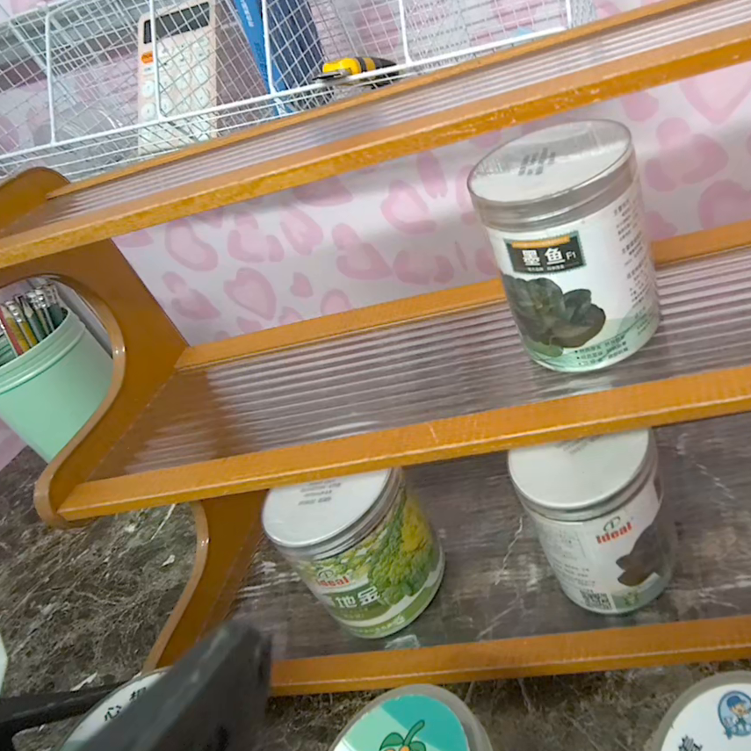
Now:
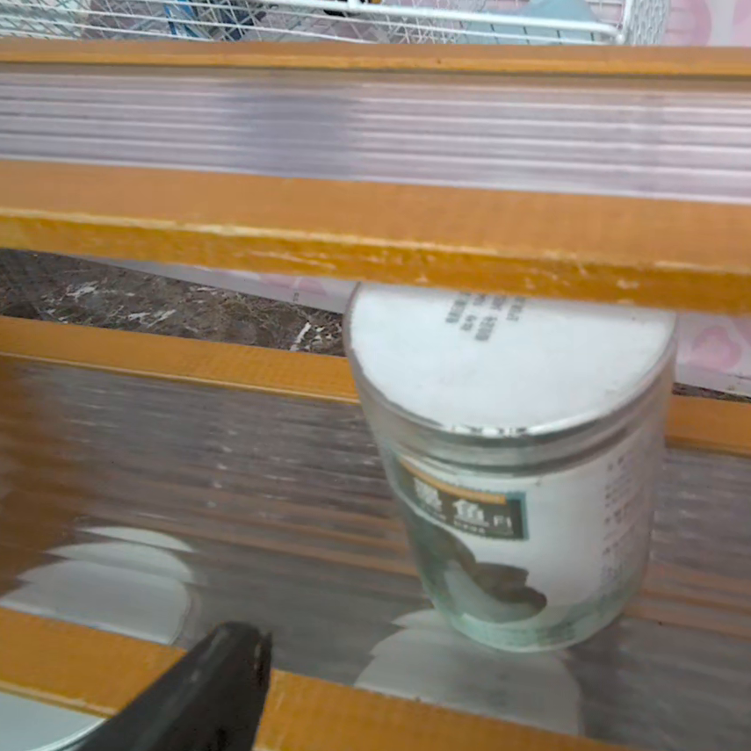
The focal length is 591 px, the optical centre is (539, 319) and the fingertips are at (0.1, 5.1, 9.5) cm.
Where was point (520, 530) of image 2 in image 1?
[581, 259]
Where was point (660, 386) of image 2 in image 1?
[633, 164]
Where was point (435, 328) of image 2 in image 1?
[514, 177]
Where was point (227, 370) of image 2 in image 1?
[373, 318]
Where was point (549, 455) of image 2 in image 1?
[585, 204]
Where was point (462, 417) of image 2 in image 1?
[539, 194]
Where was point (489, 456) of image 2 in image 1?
[557, 212]
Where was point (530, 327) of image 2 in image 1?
[560, 163]
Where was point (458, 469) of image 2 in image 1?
[543, 226]
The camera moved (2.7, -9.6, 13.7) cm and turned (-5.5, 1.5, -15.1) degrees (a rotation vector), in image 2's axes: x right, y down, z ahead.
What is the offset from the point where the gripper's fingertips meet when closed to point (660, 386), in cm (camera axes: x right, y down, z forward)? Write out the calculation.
Match in image 1: (633, 164)
Lens distortion: small, but non-square pixels can throw off triangulation
Depth by eye ≈ 13.9 cm
Right of the camera = (x - centre x) · depth / focal length = (660 - 539) · 13.9 / 591 = 2.8 cm
Down from the camera = (y - centre y) · depth / focal length = (386 - 319) · 13.9 / 591 = 1.6 cm
Offset = (right, down, depth) - fingertips = (2.8, 1.6, 13.9) - (0.1, 5.1, 9.5) = (2.7, -3.5, 4.4) cm
Would closing now pinch that exact spot? no
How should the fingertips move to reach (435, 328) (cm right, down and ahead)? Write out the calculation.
Match in image 1: (514, 177)
Lens distortion: small, but non-square pixels can throw off triangulation
Depth by eye ≈ 14.5 cm
Right of the camera = (x - centre x) · depth / focal length = (435 - 539) · 14.5 / 591 = -2.6 cm
Down from the camera = (y - centre y) · depth / focal length = (328 - 319) · 14.5 / 591 = 0.2 cm
Offset = (right, down, depth) - fingertips = (-2.6, 0.2, 14.5) - (0.1, 5.1, 9.5) = (-2.7, -4.9, 5.0) cm
Would closing now pinch that exact spot? no
